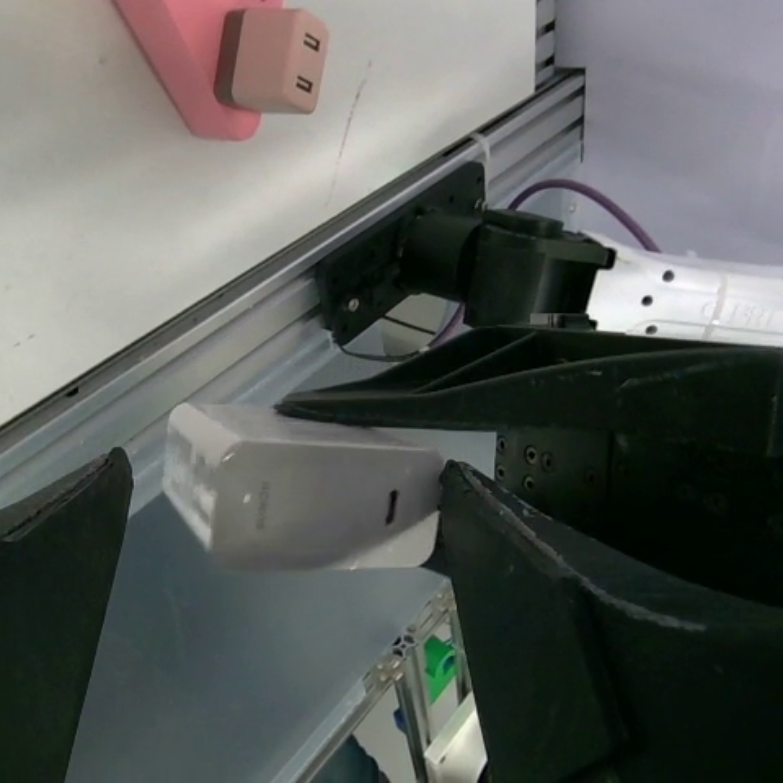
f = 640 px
Question: Would the test x < width / 2 evaluate to true for the pink block near column 185, row 67?
Answer: yes

Question: If this photo were mirrored horizontally, on which side of the gripper would the pink block near column 185, row 67 appear, right or left?
Answer: right

